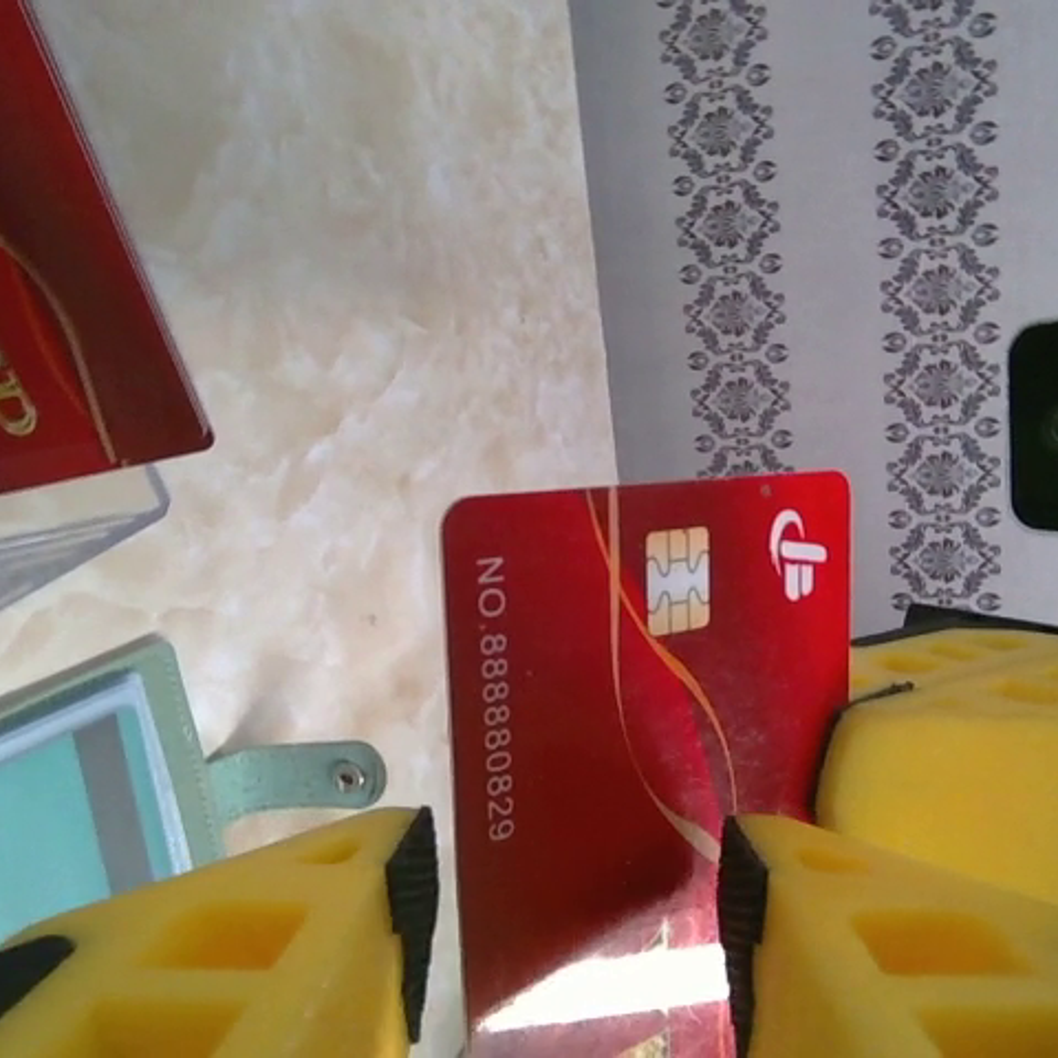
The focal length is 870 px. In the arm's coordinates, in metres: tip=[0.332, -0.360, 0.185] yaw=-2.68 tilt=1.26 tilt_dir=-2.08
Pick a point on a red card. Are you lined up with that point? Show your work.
Red card: pixel (646, 633)
Going straight down, the gripper lands at: (579, 852)
Gap right in the image ≈ -0.005 m (measured parallel to the ground, though from here the point appears right of the landing spot)
Gap up in the image ≈ 0.024 m
Image right, in the arm's axes = (cos(yaw), sin(yaw)) = (cos(-2.68), sin(-2.68)) = (-0.895, -0.445)
Image up, in the arm's axes = (-sin(yaw), cos(yaw)) = (0.445, -0.895)
Move = gap right × image right + gap up × image up = -0.005 × (-0.895, -0.445) + 0.024 × (0.445, -0.895) = (0.015, -0.019) m
Goal = tip + move = (0.332, -0.360) + (0.015, -0.019) = (0.347, -0.379) m
Length of the move = √(0.015² + (-0.019)²) = 0.024 m
Lined up (within 0.02 m)? 0.024 ≥ 0.02, so no
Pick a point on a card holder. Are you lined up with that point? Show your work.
Card holder: pixel (65, 794)
Going straight down, the gripper lands at: (579, 852)
Gap right in the image ≈ 0.066 m (measured parallel to the ground, though from here the point appears left of the landing spot)
Gap up in the image ≈ -0.017 m (measured parallel to the ground, though from here the point appears above the landing spot)
Image right, in the arm's axes = (cos(yaw), sin(yaw)) = (cos(-2.68), sin(-2.68)) = (-0.895, -0.445)
Image up, in the arm's axes = (-sin(yaw), cos(yaw)) = (0.445, -0.895)
Move = gap right × image right + gap up × image up = 0.066 × (-0.895, -0.445) + (-0.017) × (0.445, -0.895) = (-0.067, -0.014) m
Goal = tip + move = (0.332, -0.360) + (-0.067, -0.014) = (0.265, -0.374) m
Length of the move = √((-0.067)² + (-0.014)²) = 0.068 m
Lined up (within 0.02 m)? 0.068 ≥ 0.02, so no
